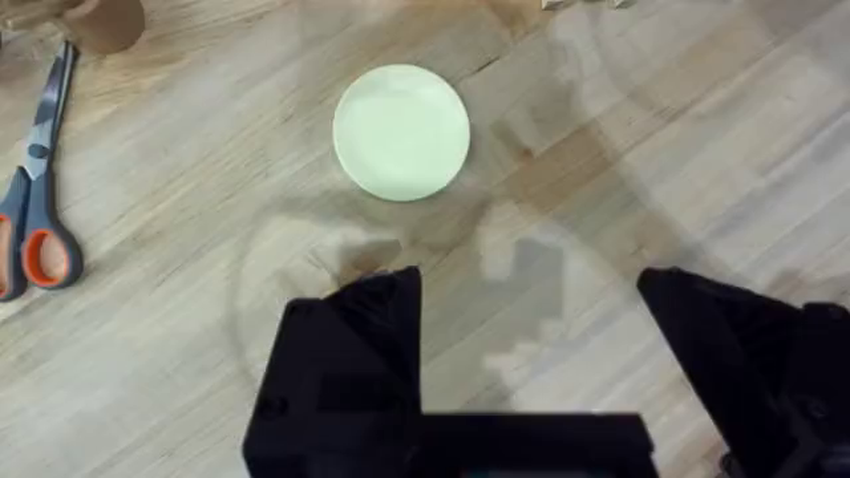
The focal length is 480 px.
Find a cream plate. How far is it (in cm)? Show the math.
Location: (401, 133)
Edges: (332, 132), (470, 132)
Size in the image = 470 - 332 = 138 px
Physical size: about 11.6 cm
Depth = focal length * physical size / size in the image = 480 * 11.6 / 138 = 40.3 cm
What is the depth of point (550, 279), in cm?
42.4
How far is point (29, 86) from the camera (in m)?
0.387
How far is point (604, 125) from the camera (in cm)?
43.1
